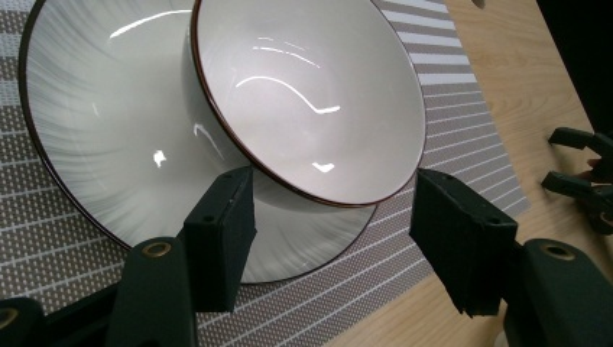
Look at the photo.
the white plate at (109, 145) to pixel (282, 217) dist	0.09 metres
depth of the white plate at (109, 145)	0.14 metres
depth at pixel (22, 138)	0.13 metres
